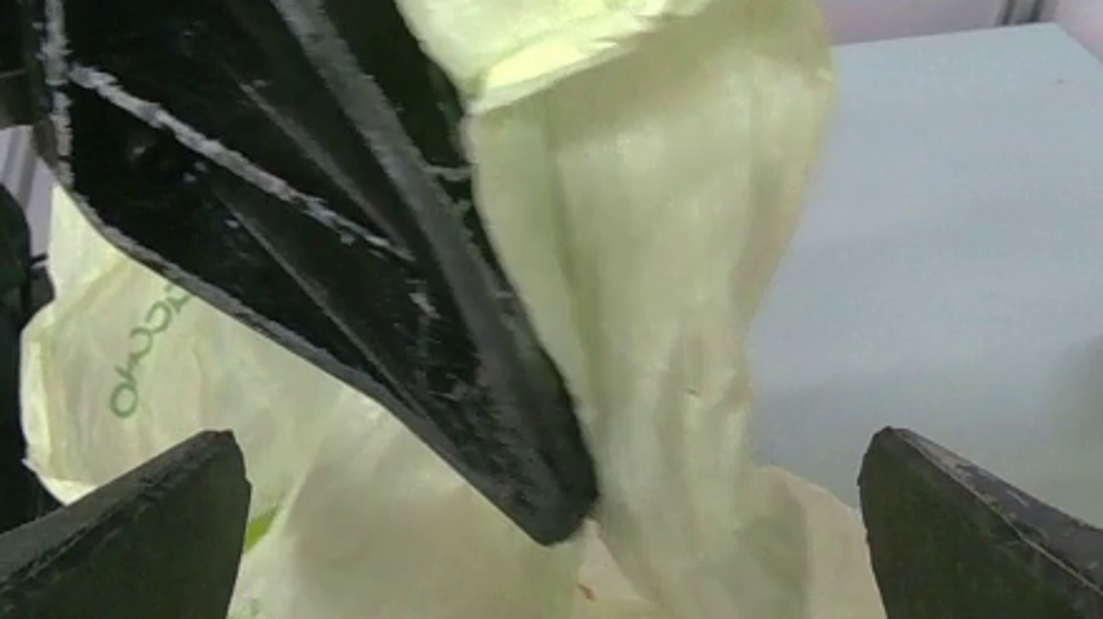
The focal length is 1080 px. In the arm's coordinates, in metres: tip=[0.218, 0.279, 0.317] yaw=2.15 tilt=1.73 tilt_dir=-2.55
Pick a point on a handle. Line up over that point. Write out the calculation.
Handle: at (625, 149)
Where the gripper would land: (551, 451)
Offset right in the image ≈ 0.005 m
Offset up in the image ≈ -0.010 m (as if seen from straight overhead; perspective puts the point's pixel above the landing spot)
Image right, in the arm's axes = (cos(yaw), sin(yaw)) = (cos(2.15), sin(2.15)) = (-0.547, 0.837)
Image up, in the arm's axes = (-sin(yaw), cos(yaw)) = (-0.837, -0.547)
Move = offset right · image right + offset up · image up = 0.005 · (-0.547, 0.837) + (-0.010) · (-0.837, -0.547) = (0.006, 0.010) m
Goal = tip + move = (0.218, 0.279) + (0.006, 0.010) = (0.224, 0.289) m
Length of the move = √(0.006² + 0.010²) = 0.012 m
Lined up before moving (within 0.02 m)? 0.012 < 0.02, so yes
